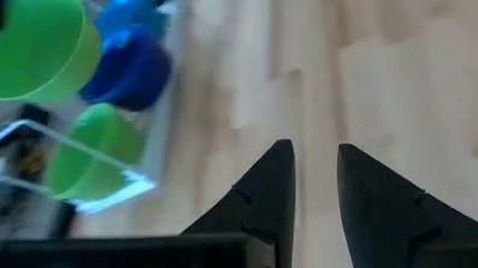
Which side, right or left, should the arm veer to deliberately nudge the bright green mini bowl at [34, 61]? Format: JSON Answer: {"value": "left"}
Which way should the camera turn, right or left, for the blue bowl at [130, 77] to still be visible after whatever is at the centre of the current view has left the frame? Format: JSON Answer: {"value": "left"}
